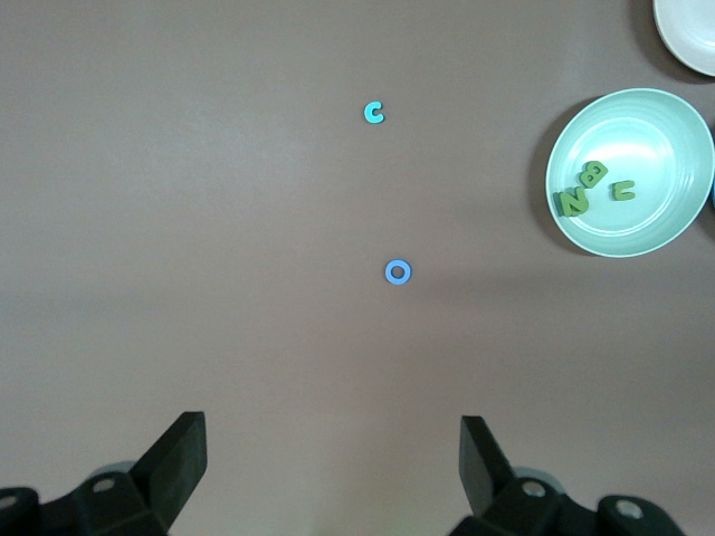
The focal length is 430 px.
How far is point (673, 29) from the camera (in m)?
0.490
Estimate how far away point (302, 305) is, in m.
0.589
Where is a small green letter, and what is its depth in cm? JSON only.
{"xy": [621, 195], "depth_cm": 53.4}
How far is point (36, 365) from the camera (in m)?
0.619
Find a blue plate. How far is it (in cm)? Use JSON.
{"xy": [649, 140], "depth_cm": 52.2}
